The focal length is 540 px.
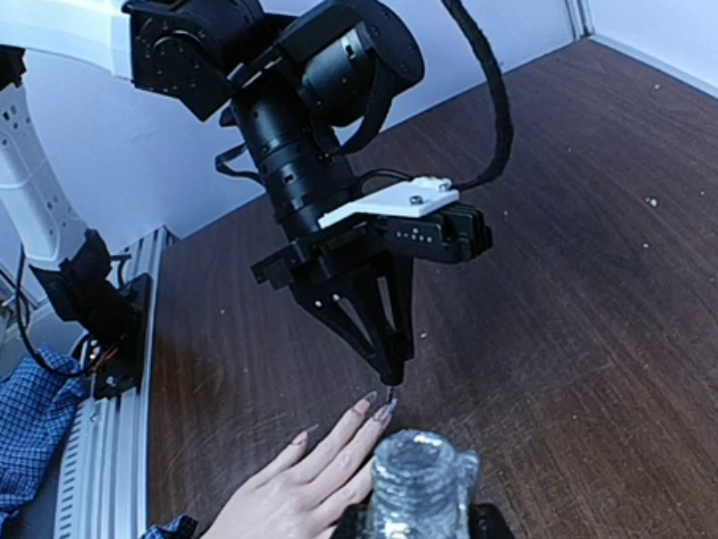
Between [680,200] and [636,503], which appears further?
[680,200]

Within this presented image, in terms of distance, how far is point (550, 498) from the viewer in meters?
0.301

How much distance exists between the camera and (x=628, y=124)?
519 millimetres

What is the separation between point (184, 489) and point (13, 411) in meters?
0.266

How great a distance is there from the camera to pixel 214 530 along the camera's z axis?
350mm

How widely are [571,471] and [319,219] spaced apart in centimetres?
22.3

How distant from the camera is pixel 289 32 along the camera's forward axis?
0.281 m

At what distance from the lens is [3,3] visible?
28.4 centimetres

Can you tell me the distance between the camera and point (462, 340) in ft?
1.381

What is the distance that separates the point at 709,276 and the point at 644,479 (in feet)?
0.567

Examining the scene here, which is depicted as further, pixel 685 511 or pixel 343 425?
pixel 343 425

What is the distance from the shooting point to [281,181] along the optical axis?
324mm

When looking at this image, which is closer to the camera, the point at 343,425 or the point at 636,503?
the point at 636,503

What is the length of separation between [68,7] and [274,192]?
0.604 feet

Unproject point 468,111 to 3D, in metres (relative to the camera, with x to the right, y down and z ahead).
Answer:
(0.140, -0.205, 0.668)

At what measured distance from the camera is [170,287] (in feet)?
2.183

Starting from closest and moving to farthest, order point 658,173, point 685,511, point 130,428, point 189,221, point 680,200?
point 685,511
point 680,200
point 658,173
point 130,428
point 189,221

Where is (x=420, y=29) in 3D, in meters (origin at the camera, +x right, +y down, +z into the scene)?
(0.083, -0.340, 0.706)

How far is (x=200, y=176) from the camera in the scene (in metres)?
0.774

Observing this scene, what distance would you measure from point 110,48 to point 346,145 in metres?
0.164

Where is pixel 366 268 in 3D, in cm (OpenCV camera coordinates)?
(0.5, 0.0, 32.1)

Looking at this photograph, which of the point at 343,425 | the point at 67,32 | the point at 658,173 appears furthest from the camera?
the point at 658,173
